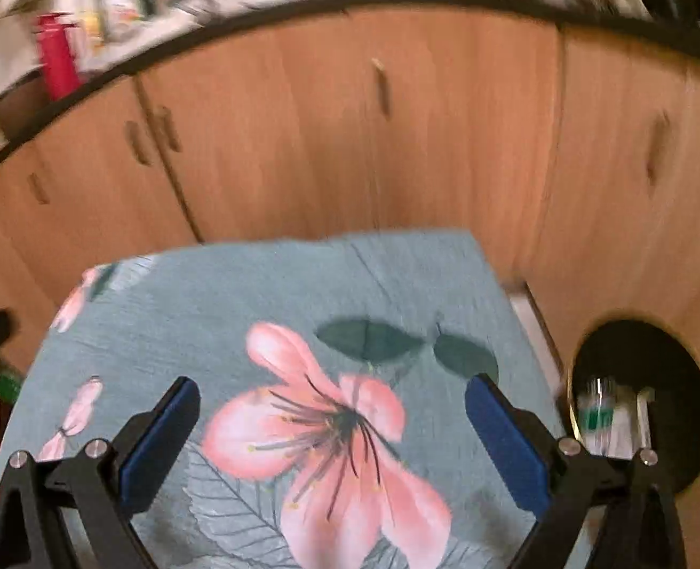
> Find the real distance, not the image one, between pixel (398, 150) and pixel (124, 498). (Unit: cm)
Estimated: 64.0 centimetres.
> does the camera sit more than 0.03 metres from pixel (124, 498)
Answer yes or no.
Yes
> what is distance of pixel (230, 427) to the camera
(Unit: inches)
Depth: 9.6 inches.
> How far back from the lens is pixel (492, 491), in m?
0.182 metres, roughly.
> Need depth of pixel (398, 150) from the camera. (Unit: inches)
Maybe 23.3 inches.
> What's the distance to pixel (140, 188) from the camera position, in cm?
Approximately 61.4 centimetres.
